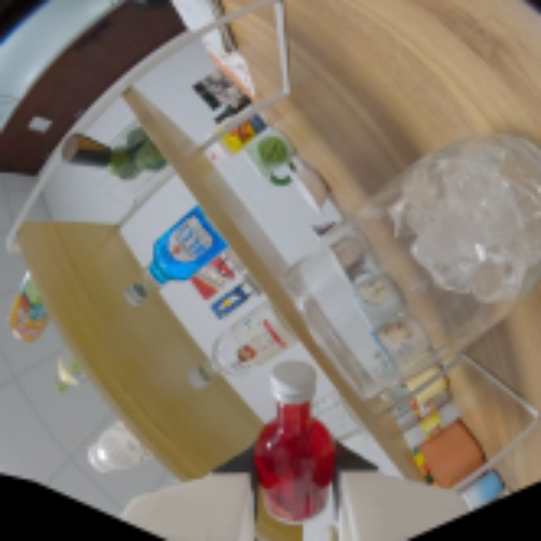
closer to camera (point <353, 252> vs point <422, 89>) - point <353, 252>
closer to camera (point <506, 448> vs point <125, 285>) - point <506, 448>
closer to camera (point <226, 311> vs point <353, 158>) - point <353, 158>
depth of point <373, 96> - 19.0 cm
